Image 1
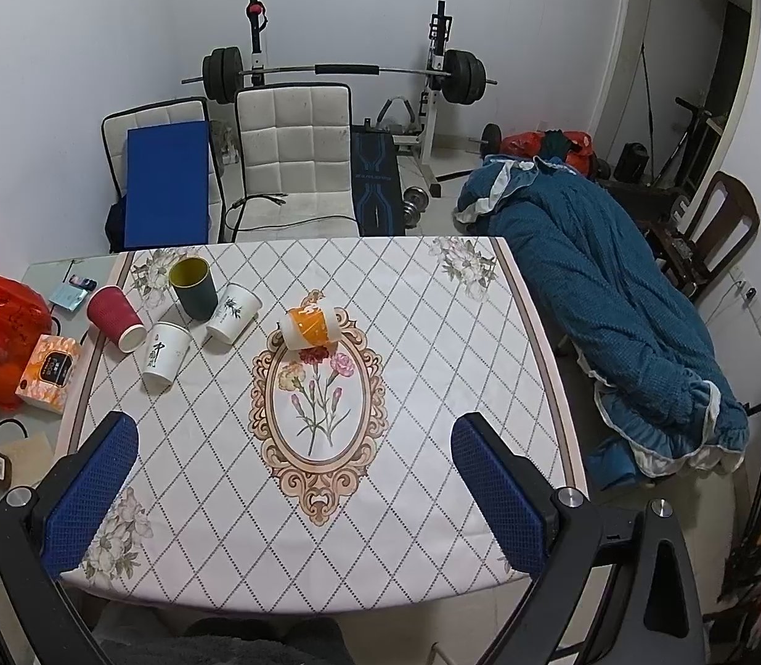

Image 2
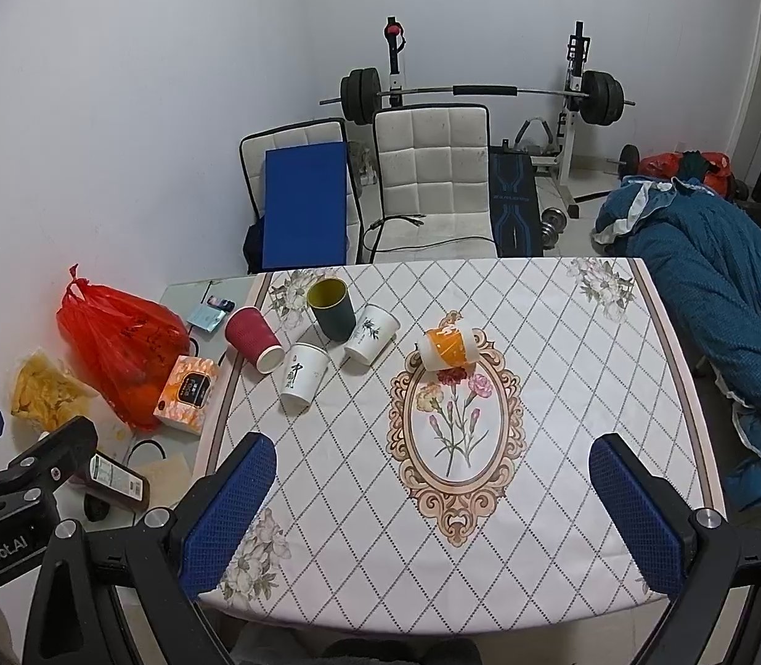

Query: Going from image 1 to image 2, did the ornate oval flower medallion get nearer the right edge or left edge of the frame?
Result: Right edge
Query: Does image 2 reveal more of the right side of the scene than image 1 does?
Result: No
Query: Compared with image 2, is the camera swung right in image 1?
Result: Yes
